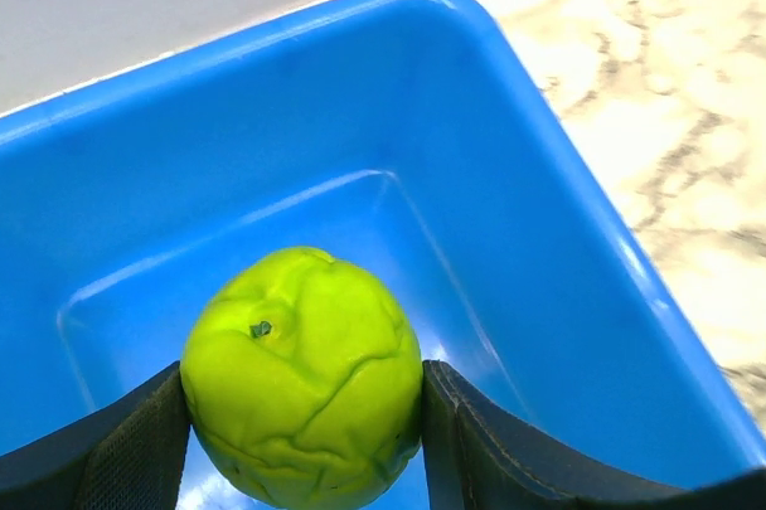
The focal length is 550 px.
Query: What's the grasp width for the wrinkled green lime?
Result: 5.5 cm
